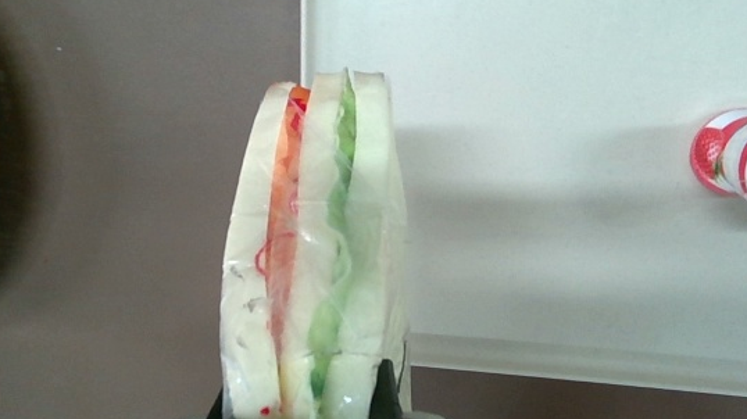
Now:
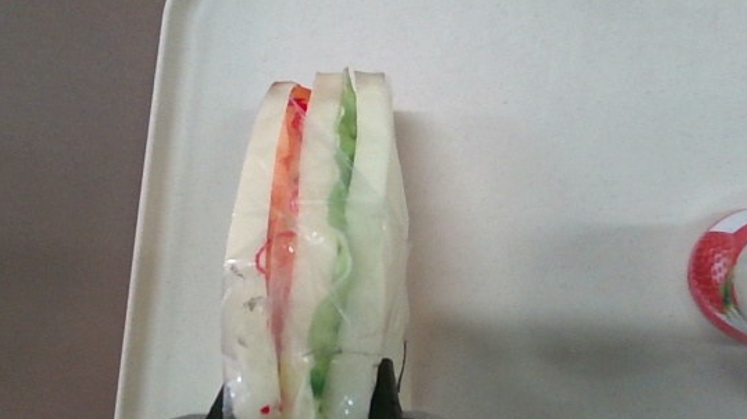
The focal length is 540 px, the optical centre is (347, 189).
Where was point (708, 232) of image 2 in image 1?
[705, 127]
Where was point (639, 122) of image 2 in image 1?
[661, 55]
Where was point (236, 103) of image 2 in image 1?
[363, 59]
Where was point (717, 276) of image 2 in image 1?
[711, 157]
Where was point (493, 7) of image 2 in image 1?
out of view
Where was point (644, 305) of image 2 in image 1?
[662, 178]
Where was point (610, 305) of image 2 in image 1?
[639, 180]
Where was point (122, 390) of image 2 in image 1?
hidden
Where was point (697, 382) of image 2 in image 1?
[693, 222]
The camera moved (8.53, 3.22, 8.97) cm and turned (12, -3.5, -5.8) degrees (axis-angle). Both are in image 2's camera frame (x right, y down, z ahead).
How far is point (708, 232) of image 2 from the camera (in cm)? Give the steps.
Match in image 1: (705, 127)
Lens distortion: small
Without the rotation = (705, 127) rotated by (-12, 3.5, 5.8) degrees = (755, 280)
Shift in y = 280 - 232 = 48 px
Pixels from centre = 280 - 189 = 91 px
Depth = (focal length * move down - pixels from centre * move ahead) / shift = (540 * 3.22 - 91 * 8.97) / 48 = (1738.8 - 816.27) / 48 = 922.53 / 48 = 19.2 cm
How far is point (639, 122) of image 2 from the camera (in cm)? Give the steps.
Match in image 1: (661, 55)
Lens distortion: small
Without the rotation = (661, 55) rotated by (-12, 3.5, 5.8) degrees = (705, 202)
Shift in y = 202 - 122 = 80 px
Pixels from centre = 202 - 189 = 13 px
Depth = (focal length * move down - pixels from centre * move ahead) / shift = (540 * 3.22 - 13 * 8.97) / 80 = (1738.8 - 116.61) / 80 = 1622.19 / 80 = 20.3 cm
